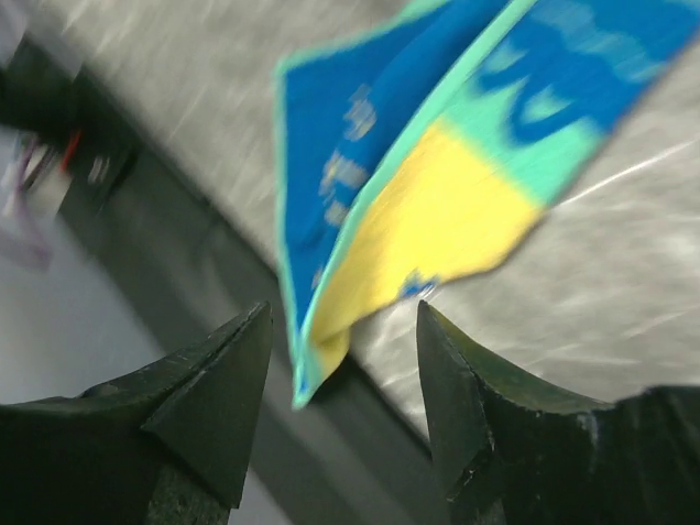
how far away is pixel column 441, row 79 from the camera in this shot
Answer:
23.7 cm
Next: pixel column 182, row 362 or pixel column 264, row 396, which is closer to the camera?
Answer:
Pixel column 182, row 362
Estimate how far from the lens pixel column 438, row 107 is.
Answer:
23.9 cm
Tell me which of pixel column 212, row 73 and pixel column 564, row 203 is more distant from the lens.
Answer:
Pixel column 212, row 73
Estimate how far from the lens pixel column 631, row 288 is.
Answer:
22.2 cm
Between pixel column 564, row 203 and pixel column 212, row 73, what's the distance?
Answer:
27.4 cm
